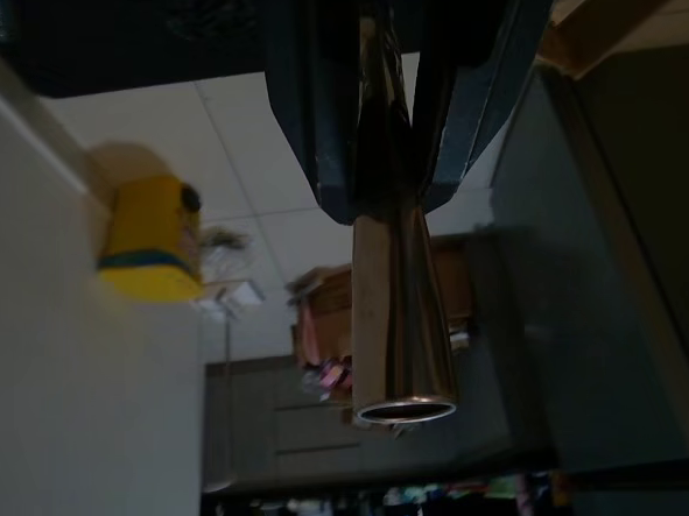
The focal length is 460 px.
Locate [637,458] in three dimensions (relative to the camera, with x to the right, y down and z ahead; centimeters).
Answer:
(51.2, 35.1, 79.5)

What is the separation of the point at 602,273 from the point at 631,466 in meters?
0.354

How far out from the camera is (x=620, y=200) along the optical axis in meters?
0.847

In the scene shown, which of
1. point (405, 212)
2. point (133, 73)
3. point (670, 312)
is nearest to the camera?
point (405, 212)

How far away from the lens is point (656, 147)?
0.886 m

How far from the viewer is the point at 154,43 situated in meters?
0.889

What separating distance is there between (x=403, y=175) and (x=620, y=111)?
3.419 ft

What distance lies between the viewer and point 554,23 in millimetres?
873

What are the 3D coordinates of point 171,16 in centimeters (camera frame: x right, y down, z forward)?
(-27.1, -37.9, 72.6)

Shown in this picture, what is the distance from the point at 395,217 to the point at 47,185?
1.129 m

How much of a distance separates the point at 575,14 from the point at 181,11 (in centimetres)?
69.1

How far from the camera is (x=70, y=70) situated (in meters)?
0.925

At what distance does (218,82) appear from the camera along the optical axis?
0.986 m

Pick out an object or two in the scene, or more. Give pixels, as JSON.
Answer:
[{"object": "metal broom pole", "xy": [396, 322]}]

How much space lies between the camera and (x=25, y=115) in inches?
36.57

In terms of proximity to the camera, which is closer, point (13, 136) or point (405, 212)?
point (405, 212)

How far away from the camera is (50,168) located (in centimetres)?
100.5
